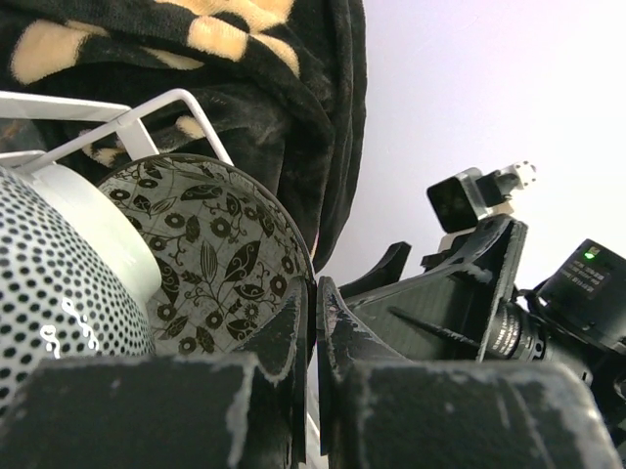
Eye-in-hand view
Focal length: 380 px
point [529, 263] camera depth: 60 cm.
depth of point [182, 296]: 17 cm.
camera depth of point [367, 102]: 53 cm.
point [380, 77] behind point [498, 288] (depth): 31 cm.
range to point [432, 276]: 21 cm.
